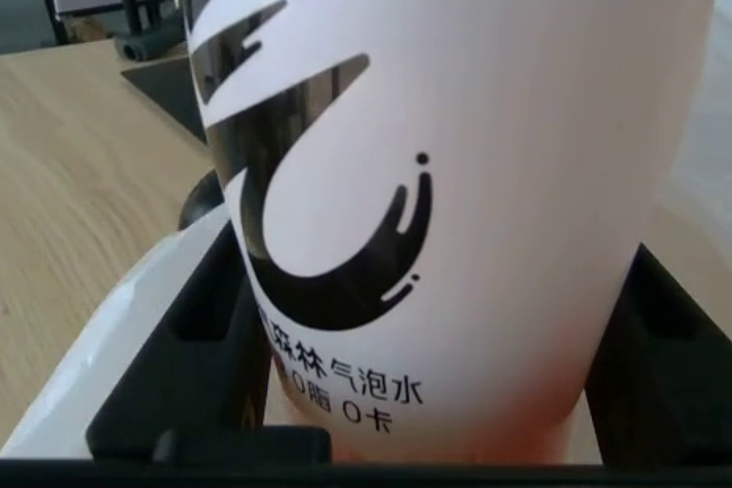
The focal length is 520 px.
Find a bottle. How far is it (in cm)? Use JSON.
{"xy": [447, 63], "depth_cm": 5.4}
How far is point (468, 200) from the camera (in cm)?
6.1
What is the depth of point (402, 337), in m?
0.070
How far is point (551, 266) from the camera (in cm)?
6.7
